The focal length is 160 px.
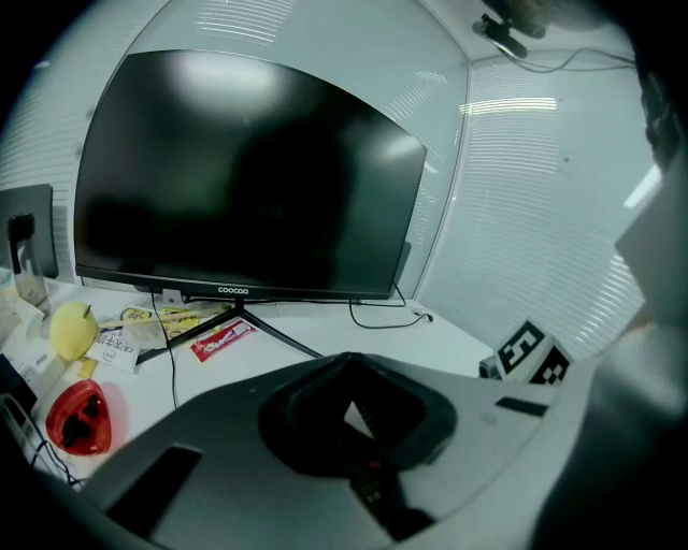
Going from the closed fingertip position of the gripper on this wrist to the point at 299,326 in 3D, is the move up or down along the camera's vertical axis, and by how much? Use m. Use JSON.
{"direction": "down", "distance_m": 0.065}

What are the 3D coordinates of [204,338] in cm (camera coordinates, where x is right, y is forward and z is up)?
(-24.1, 21.4, -11.0)

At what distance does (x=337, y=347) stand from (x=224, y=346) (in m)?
0.215

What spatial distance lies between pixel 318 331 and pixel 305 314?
7.1 centimetres

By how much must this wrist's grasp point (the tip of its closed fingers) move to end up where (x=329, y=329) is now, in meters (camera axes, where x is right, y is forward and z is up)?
(-0.048, 0.269, -0.078)

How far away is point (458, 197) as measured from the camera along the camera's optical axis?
65.5cm

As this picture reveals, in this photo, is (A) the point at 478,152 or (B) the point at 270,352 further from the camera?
(A) the point at 478,152

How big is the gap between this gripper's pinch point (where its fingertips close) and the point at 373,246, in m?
0.229

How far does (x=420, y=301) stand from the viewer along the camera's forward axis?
80.8 centimetres

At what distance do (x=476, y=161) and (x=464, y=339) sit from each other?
0.812 metres

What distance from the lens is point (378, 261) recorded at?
1.067ft

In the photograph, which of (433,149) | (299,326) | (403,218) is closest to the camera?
(403,218)

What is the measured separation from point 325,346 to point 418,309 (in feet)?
1.626

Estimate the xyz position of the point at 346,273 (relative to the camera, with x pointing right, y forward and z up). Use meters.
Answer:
(0.001, 0.296, 0.003)

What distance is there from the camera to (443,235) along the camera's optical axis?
0.720 m

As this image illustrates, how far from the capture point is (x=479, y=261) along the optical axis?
0.576 metres

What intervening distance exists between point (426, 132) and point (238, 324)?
87.0 centimetres

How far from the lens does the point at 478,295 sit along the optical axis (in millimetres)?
570

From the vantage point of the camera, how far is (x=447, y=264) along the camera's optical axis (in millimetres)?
701

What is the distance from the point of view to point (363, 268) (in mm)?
311

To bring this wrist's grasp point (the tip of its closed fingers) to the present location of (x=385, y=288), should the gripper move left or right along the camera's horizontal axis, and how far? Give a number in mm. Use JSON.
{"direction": "right", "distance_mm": 80}

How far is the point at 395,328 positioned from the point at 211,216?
0.497m

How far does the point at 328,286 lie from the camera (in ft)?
0.937

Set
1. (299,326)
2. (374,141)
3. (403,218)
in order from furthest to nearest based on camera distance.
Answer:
(299,326), (403,218), (374,141)

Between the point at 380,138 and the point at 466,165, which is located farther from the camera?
the point at 466,165

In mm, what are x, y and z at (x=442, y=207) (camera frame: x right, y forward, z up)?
(465, 686, 325)

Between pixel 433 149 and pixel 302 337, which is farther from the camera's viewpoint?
pixel 433 149
